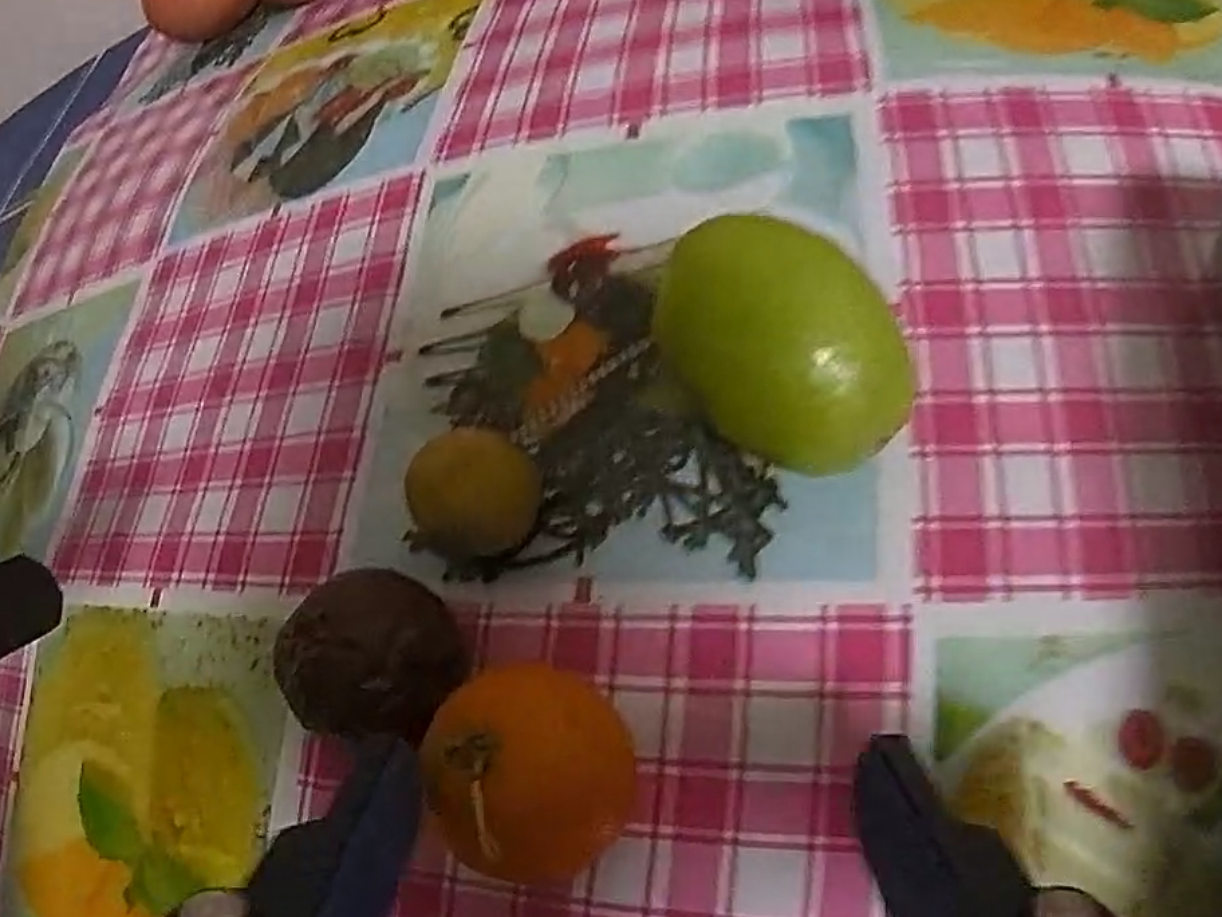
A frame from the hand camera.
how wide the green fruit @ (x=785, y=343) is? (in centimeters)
approx. 3.5 centimeters
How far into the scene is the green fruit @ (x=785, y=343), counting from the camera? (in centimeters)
approx. 12.6 centimeters
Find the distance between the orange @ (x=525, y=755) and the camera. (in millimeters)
approx. 117 millimeters
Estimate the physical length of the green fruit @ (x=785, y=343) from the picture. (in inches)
approx. 1.9 inches
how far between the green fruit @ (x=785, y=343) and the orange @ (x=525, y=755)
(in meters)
approx. 0.075 meters
